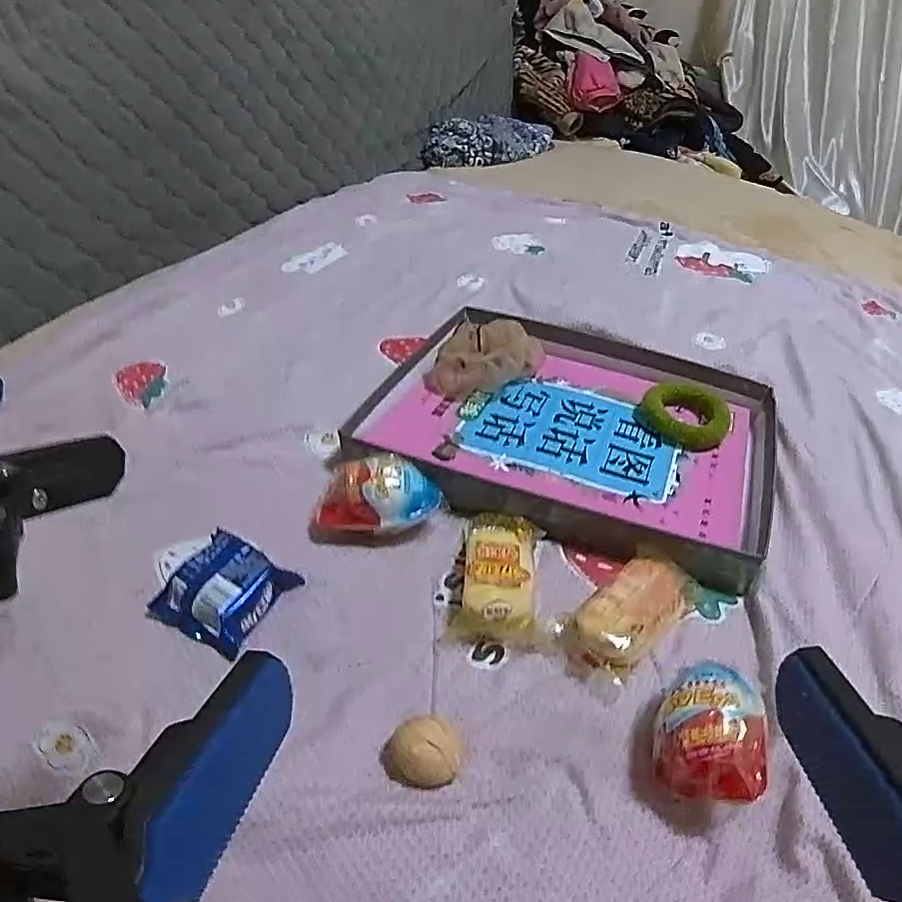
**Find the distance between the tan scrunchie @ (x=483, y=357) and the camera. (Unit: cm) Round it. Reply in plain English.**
The camera is separated from the tan scrunchie @ (x=483, y=357) by 52 centimetres.

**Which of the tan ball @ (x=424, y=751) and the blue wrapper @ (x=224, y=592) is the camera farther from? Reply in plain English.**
Of the pair the tan ball @ (x=424, y=751) and the blue wrapper @ (x=224, y=592), the one farther out is the blue wrapper.

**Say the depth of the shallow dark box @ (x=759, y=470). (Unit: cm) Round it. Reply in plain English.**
From the viewpoint of this photo, the shallow dark box @ (x=759, y=470) is 47 centimetres away.

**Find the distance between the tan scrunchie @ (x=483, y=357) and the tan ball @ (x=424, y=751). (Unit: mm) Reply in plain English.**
The distance separating the tan scrunchie @ (x=483, y=357) and the tan ball @ (x=424, y=751) is roughly 347 millimetres.

